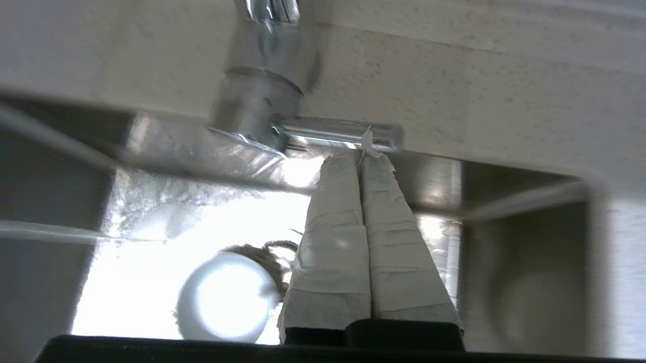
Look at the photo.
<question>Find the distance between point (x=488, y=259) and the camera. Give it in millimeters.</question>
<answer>Approximately 378 mm.</answer>
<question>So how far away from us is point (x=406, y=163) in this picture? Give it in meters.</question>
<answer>About 0.271 m.</answer>
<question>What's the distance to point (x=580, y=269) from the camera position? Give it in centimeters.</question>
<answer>It's about 25.2 cm away.</answer>
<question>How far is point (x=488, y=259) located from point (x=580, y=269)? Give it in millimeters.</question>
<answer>About 128 mm, straight-line.</answer>
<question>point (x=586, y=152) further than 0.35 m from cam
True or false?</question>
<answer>False.</answer>
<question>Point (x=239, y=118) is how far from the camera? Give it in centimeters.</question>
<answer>Point (x=239, y=118) sits about 16.5 cm away.</answer>
